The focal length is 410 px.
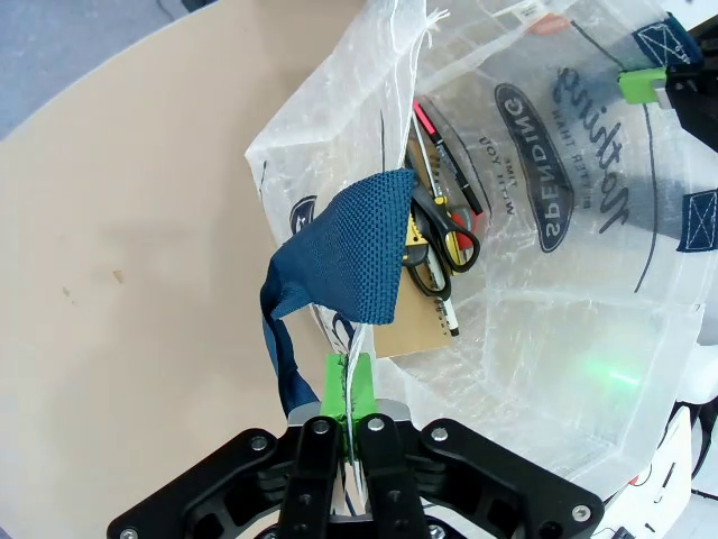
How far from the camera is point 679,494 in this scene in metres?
0.86

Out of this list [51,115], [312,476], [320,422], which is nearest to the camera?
[312,476]

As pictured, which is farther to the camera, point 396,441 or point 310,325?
point 310,325

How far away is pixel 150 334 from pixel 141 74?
9.76 inches

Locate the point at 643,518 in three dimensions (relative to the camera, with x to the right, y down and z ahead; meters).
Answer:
(0.795, 0.678, 0.784)

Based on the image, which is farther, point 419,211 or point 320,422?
point 419,211

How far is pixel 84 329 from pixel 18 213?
134mm

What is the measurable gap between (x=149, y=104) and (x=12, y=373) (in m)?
0.30

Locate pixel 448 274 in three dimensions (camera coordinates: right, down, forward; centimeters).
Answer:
(8.7, -0.1, 38.8)

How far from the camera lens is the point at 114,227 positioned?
1.067ft

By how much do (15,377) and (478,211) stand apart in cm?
51.8

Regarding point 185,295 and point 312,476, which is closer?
point 312,476

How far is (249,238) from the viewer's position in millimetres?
365

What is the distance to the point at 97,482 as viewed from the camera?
0.33 m

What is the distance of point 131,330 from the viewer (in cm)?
33.8

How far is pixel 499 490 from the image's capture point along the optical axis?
3.41 inches

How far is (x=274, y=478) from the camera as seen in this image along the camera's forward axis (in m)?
0.10

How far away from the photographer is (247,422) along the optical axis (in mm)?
378

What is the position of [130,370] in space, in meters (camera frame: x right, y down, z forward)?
(-0.217, 0.090, 0.339)

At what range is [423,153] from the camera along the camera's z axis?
0.38m

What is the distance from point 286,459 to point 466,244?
0.33 meters

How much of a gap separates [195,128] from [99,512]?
0.42m

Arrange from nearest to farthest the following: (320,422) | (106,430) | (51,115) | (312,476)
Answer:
(312,476) < (320,422) < (51,115) < (106,430)
